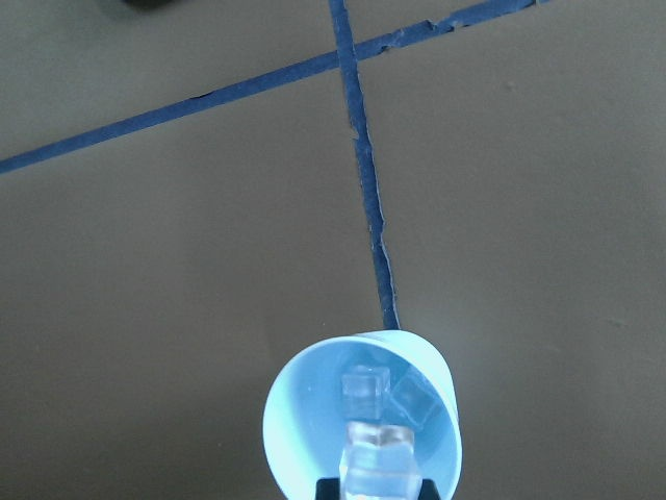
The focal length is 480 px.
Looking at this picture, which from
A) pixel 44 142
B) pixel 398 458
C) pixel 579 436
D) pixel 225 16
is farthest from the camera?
pixel 44 142

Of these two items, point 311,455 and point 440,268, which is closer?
point 311,455

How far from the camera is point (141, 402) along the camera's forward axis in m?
0.313

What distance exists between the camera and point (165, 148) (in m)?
0.308

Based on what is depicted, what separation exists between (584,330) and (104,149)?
1.012 ft

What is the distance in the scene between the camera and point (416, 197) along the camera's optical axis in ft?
0.840

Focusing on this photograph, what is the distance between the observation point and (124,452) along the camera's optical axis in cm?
31.7

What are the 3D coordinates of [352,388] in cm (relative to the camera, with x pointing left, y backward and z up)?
(-0.8, -21.9, -6.3)

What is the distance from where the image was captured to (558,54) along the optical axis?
0.767ft

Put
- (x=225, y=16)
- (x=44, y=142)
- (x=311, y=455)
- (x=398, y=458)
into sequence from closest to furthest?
(x=398, y=458)
(x=311, y=455)
(x=225, y=16)
(x=44, y=142)

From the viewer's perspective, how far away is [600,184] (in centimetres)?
22.8

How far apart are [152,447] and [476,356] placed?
0.700 ft

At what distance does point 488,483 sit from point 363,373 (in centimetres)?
9.4

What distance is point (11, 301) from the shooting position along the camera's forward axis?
35.1cm

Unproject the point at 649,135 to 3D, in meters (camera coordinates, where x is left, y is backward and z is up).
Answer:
(-0.146, -0.221, 0.052)

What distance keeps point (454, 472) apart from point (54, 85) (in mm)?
351

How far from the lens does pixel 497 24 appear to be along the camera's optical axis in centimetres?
24.3

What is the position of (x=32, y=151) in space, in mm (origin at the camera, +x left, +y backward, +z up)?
(217, -345, 70)

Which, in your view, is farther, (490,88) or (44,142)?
(44,142)

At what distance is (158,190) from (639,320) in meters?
0.278

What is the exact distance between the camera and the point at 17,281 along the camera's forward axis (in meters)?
0.349

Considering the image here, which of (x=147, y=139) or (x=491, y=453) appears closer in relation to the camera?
(x=491, y=453)
